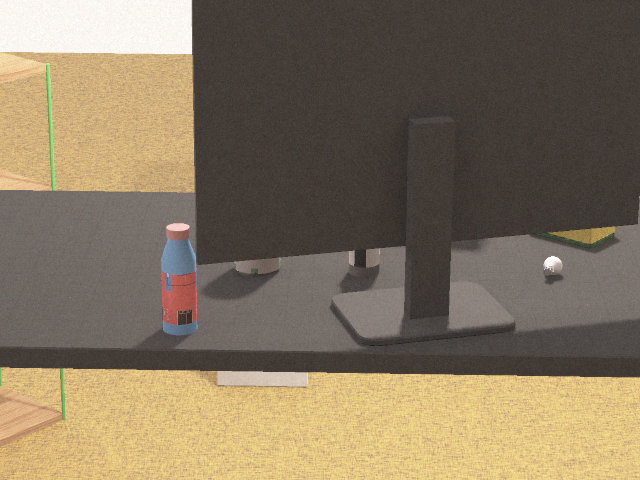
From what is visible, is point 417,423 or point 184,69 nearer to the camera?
point 417,423

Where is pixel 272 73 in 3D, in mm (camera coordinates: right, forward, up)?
(-60, 2239, 209)

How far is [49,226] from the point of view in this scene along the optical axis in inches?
108.06

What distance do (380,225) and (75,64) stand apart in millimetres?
4660

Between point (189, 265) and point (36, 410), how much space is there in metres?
1.71

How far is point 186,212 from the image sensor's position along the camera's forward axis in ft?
9.22

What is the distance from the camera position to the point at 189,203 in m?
2.85

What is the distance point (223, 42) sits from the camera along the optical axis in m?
2.21

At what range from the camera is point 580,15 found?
2.33 m

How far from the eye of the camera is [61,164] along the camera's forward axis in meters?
5.66

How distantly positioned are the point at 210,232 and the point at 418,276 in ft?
0.94

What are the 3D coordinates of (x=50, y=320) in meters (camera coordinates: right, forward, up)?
(-0.361, 2.393, -0.108)

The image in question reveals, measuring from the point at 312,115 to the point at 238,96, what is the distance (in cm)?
10.1

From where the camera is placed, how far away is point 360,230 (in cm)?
234.5

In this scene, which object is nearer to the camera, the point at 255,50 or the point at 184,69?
the point at 255,50

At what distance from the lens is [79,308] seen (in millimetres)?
2433

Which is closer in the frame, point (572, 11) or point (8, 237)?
point (572, 11)
